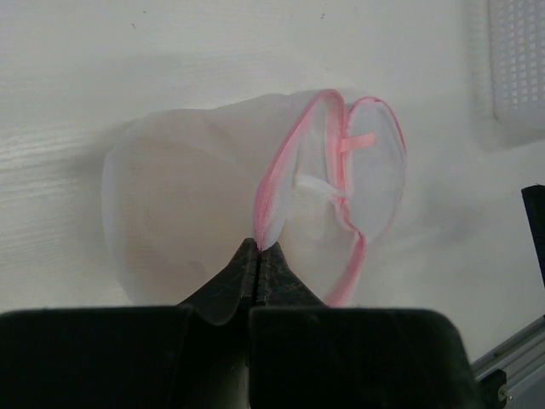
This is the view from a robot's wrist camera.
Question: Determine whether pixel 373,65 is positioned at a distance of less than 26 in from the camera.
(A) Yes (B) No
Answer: (A) Yes

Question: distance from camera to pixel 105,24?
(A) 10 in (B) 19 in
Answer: (A) 10 in

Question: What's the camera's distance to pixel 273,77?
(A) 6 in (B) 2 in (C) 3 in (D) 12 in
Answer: (D) 12 in

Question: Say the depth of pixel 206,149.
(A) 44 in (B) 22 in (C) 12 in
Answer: (C) 12 in

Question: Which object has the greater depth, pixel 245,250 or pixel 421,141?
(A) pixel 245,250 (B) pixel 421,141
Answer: (B) pixel 421,141

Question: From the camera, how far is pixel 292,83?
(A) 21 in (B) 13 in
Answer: (B) 13 in

